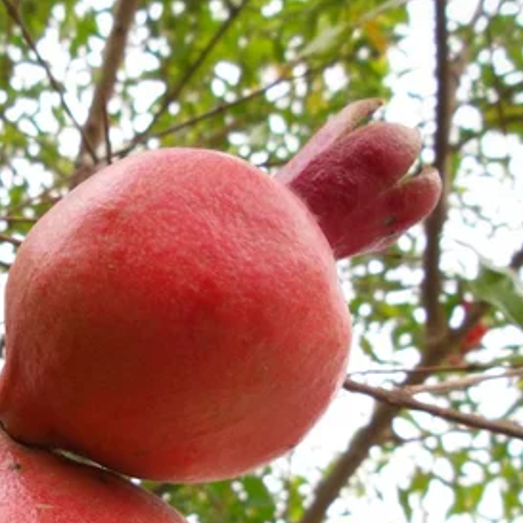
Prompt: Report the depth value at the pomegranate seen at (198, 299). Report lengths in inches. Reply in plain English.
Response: Relative to the camera, the pomegranate seen at (198, 299) sits at a depth of 10.8 in.

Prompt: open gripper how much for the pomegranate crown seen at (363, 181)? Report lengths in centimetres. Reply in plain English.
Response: To fit around the pomegranate crown seen at (363, 181), the fingers should spread 3.0 cm.

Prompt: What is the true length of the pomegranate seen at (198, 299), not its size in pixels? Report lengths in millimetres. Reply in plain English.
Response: The true length of the pomegranate seen at (198, 299), not its pixel size, is 102 mm.

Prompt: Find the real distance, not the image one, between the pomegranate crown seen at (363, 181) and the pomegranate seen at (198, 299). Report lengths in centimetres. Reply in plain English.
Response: The 3D distance between the pomegranate crown seen at (363, 181) and the pomegranate seen at (198, 299) comes to 5.9 cm.

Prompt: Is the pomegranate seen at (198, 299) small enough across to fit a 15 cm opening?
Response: yes

